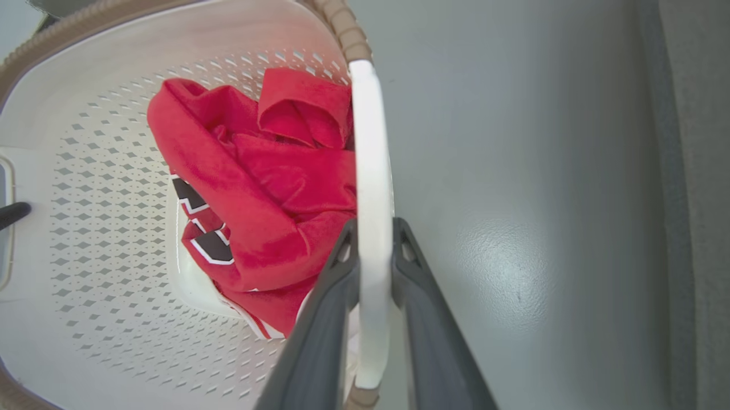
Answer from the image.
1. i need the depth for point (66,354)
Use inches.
7.6 inches
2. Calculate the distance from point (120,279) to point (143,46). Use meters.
0.211 meters
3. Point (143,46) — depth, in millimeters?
168 millimeters
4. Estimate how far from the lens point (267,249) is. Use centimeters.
17.2 centimeters
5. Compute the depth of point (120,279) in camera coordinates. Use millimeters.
253 millimeters
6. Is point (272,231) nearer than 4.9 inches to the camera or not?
No
